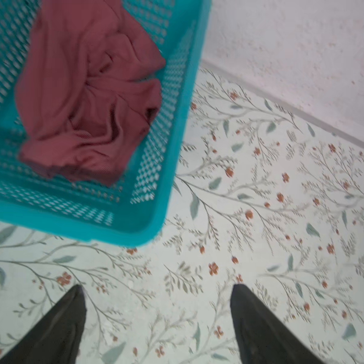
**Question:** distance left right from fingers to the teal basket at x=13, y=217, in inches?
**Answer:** Left: 4.9 inches

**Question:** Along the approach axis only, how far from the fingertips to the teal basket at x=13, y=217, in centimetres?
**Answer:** About 8.1 centimetres

